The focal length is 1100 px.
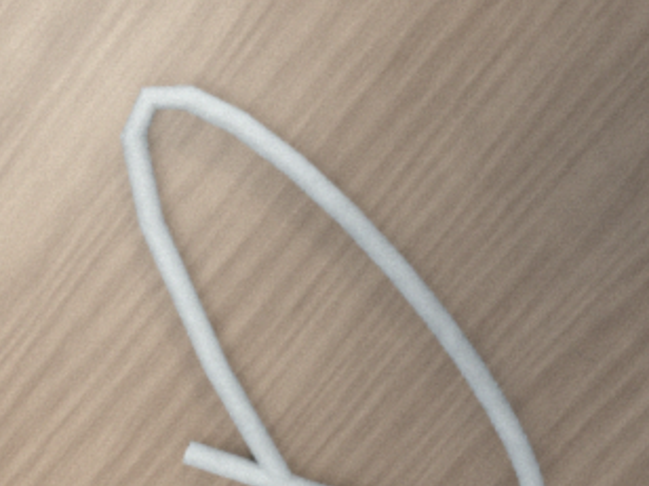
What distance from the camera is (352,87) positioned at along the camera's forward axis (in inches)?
8.38

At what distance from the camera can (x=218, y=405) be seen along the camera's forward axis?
227mm

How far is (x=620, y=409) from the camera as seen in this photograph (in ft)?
0.748

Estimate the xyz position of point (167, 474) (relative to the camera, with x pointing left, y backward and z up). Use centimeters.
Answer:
(3.3, -23.0, -4.9)

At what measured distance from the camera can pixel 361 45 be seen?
0.211m

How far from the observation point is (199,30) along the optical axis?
0.690ft

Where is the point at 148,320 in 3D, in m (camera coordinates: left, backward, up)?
(0.036, -0.222, -0.016)

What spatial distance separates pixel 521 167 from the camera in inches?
8.53

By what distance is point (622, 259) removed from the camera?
221 millimetres

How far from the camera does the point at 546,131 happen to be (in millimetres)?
215

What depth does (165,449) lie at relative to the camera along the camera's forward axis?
229 mm
